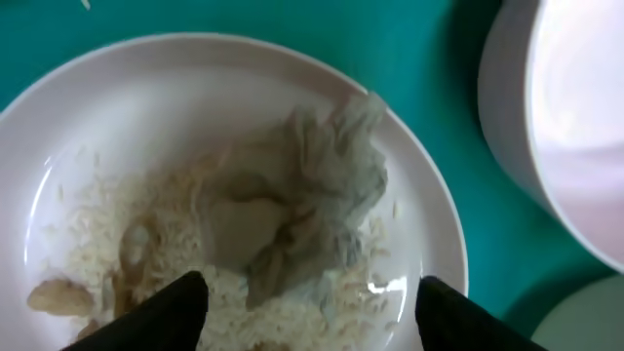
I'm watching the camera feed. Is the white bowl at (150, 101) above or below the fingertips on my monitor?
In the camera image, the white bowl at (150, 101) is above the fingertips.
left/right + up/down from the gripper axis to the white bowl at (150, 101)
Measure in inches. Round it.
You'd move 2 in to the left and 2 in up.
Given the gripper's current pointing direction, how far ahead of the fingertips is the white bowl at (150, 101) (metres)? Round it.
Approximately 0.04 m.
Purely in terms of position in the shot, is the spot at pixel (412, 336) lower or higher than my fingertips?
The spot at pixel (412, 336) is lower in the shot.
